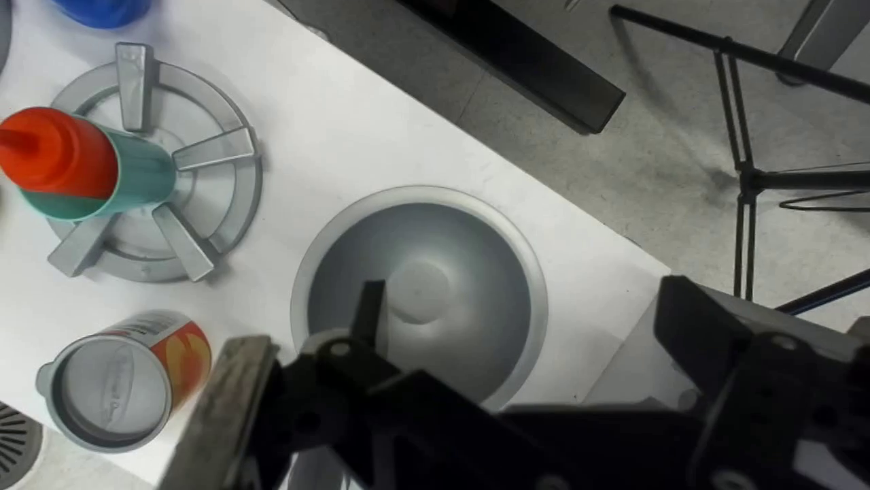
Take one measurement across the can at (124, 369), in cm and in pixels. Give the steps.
Real size ≈ 6.3 cm
Edges: (105, 329), (156, 434)
Size in pixels = √((156 - 105)² + (434 - 329)²) = 117 px
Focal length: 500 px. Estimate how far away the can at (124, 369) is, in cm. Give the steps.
Depth = focal length × real size / size in pixels = 500 × 6.3 / 117 = 26.9 cm
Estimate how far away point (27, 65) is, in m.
0.311
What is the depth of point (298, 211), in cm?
32.3
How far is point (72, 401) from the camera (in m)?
0.277
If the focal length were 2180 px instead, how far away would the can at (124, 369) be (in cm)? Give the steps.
Depth = focal length × real size / size in pixels = 2180 × 6.3 / 117 = 117.4 cm
